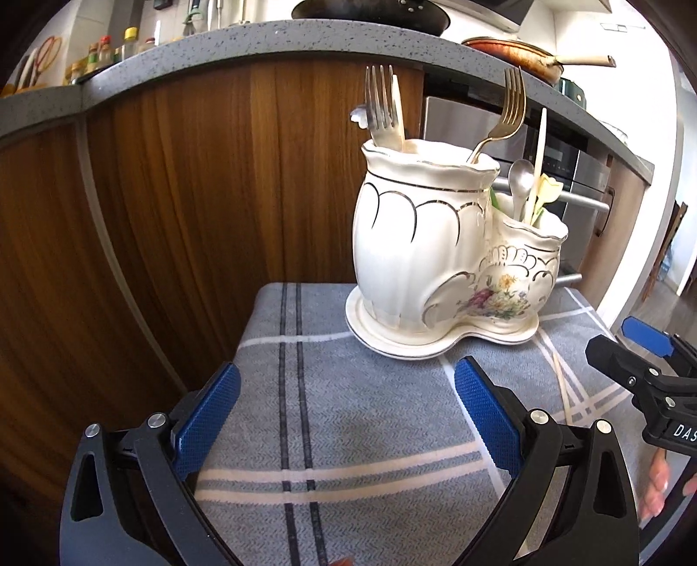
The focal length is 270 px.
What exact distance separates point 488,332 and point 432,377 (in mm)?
61

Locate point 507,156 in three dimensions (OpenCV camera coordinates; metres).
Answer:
(0.258, -0.214, 0.344)

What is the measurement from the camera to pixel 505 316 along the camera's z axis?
0.598 ft

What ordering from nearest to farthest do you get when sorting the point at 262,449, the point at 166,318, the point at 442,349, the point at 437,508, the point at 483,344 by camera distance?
the point at 437,508
the point at 262,449
the point at 442,349
the point at 483,344
the point at 166,318

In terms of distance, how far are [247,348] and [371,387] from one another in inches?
4.25

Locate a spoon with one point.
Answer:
(521, 179)

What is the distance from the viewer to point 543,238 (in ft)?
0.464

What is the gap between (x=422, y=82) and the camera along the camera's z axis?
262 millimetres

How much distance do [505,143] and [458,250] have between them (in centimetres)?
34.4

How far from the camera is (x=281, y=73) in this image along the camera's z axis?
228 millimetres

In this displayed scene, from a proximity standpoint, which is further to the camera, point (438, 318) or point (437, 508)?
point (438, 318)

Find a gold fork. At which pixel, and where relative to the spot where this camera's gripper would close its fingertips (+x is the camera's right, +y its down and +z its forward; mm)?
(508,113), offset (107, -152, -2)

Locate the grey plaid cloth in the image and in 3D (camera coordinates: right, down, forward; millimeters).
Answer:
[331,418], at (-11, 88, 165)

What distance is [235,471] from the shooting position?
0.127 m

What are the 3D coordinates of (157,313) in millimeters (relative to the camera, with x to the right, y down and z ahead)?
(-328, 44, 376)

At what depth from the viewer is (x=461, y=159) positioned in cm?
15.8

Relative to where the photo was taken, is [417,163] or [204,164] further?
[204,164]

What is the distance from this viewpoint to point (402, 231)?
0.451 ft

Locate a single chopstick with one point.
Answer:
[562, 383]

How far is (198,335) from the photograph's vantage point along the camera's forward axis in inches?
16.64

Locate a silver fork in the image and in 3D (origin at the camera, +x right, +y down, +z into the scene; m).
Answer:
(381, 102), at (0.021, -0.119, 0.142)

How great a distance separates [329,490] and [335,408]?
0.195 feet
